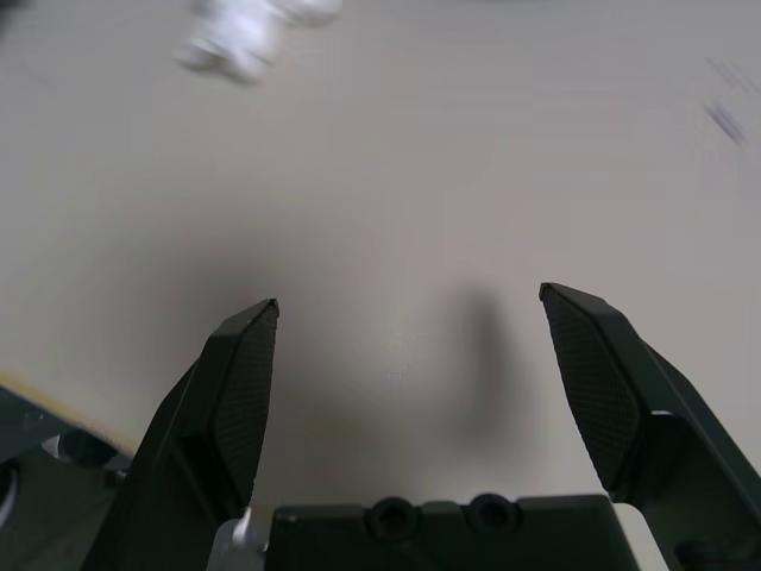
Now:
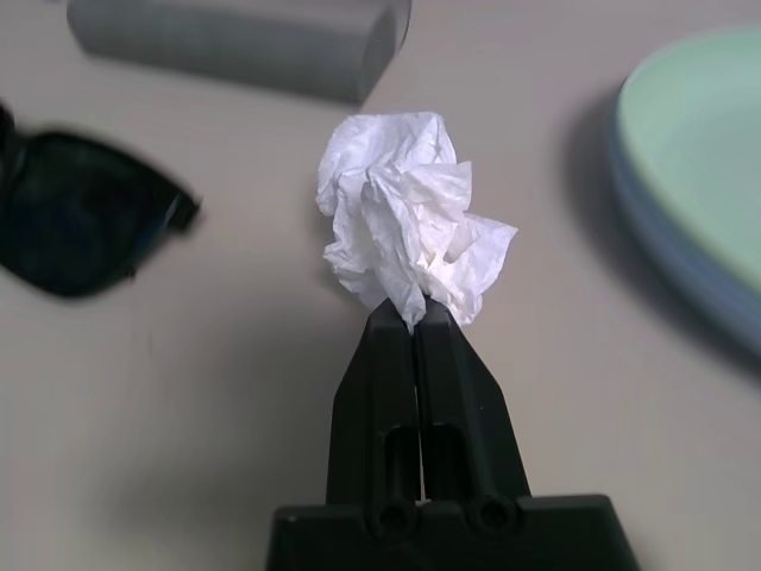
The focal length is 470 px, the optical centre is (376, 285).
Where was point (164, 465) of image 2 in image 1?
[61, 120]
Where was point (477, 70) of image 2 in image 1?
out of view
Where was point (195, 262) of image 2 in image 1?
[33, 19]
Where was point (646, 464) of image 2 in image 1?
[340, 36]
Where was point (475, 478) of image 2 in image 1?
on the gripper
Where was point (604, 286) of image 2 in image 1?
out of view
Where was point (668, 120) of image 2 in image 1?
out of view
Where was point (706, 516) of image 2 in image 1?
[370, 48]
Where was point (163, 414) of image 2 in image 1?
[50, 99]
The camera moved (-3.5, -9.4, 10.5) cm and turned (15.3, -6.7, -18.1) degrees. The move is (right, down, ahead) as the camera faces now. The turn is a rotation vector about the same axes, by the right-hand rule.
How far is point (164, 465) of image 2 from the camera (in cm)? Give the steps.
In image 1: (61, 120)
Lens distortion: small
Without the rotation = (61, 120) rotated by (-15.3, 6.7, 18.1) degrees = (192, 187)
Shift in y = 187 - 465 = -278 px
Pixels from centre = 187 - 285 = -98 px
Depth = (focal length · move down - pixels from centre · move ahead) / shift = (470 · (-9.4) - (-98) · 10.5) / (-278) = (-4418 - (-1029)) / (-278) = -3389 / (-278) = 12.2 cm
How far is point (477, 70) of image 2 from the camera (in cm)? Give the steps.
In image 1: out of view, so can't triangulate
Depth ≈ 24.5 cm
